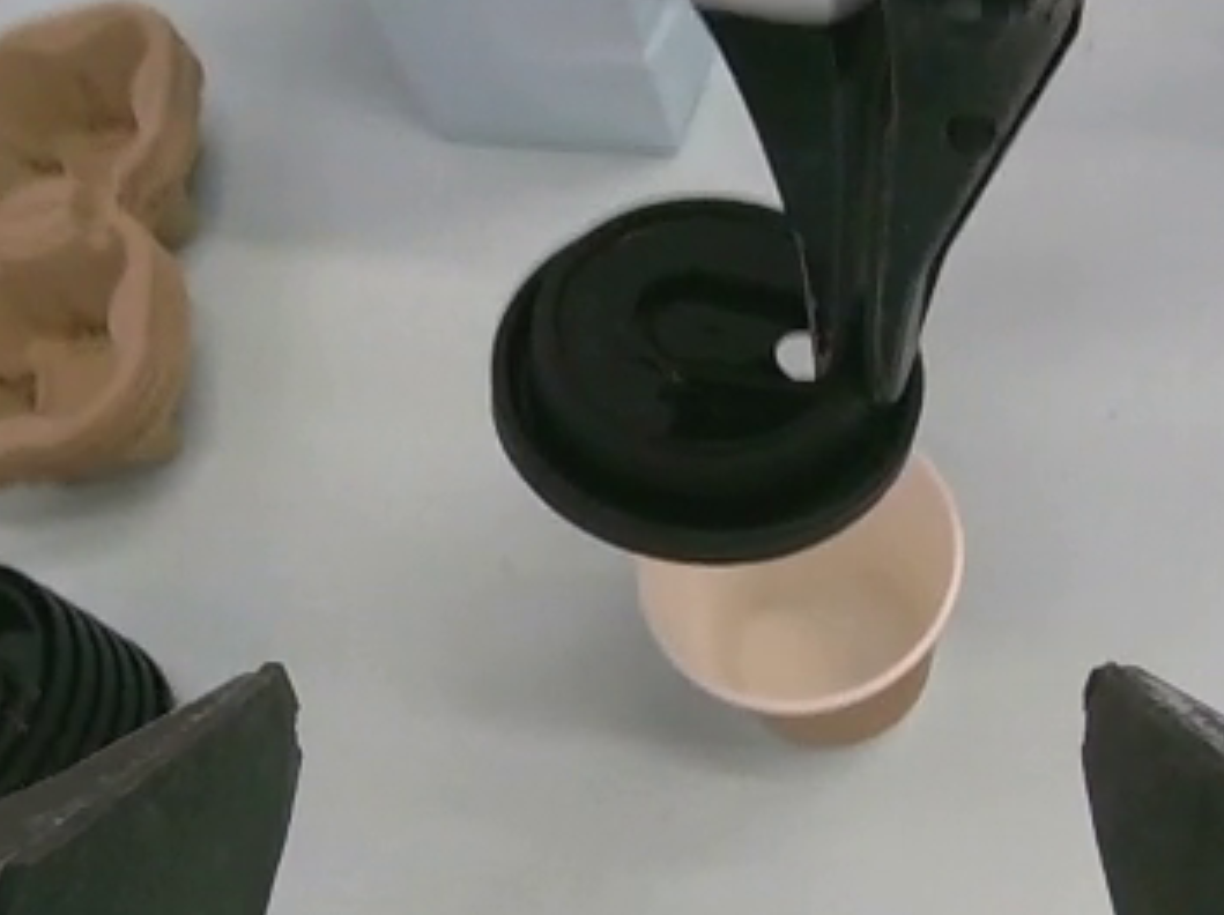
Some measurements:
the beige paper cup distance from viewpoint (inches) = 17.5
